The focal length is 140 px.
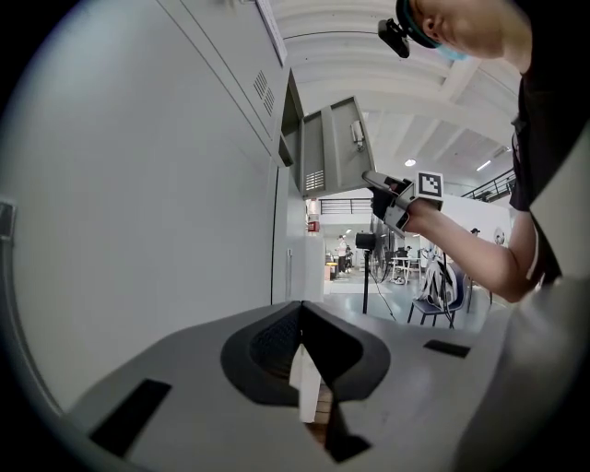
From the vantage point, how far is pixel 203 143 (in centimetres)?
8.4

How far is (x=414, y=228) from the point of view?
0.26 meters

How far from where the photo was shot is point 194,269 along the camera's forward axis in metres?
0.08

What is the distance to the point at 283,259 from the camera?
8.82 inches

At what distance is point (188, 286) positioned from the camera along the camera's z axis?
0.08 metres

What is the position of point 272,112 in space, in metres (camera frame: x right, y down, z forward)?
(-0.046, -0.222, 0.203)

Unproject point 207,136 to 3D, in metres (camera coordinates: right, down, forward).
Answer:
(-0.073, -0.079, 0.087)

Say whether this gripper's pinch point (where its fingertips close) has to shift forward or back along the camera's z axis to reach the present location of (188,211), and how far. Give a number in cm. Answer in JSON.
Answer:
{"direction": "back", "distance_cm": 3.0}

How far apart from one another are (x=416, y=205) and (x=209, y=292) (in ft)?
1.21

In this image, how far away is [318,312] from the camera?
8.6cm

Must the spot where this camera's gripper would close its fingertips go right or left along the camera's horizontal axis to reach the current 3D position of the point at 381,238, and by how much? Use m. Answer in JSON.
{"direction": "right", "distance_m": 0.676}

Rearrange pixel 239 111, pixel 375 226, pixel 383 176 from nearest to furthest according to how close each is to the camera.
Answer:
pixel 239 111
pixel 383 176
pixel 375 226

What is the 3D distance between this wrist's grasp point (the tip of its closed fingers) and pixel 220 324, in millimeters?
68

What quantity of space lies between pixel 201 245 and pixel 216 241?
0.02 m

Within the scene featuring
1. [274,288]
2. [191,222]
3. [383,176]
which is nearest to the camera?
[191,222]

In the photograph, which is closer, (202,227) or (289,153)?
(202,227)

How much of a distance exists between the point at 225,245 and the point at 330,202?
6662 mm

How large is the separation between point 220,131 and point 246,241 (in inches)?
4.48

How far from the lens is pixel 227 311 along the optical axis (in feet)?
0.37

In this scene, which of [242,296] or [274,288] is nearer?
[242,296]

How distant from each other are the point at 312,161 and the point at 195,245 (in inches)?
20.86

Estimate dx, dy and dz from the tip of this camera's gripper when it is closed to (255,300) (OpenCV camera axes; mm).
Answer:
(-62, 32, 54)

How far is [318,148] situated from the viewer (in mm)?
499

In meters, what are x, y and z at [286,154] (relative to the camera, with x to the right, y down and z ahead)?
(-0.046, -0.314, 0.499)

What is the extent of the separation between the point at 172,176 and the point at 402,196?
0.35 metres

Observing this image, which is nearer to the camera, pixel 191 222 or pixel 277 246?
pixel 191 222

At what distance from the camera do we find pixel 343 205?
20.547ft
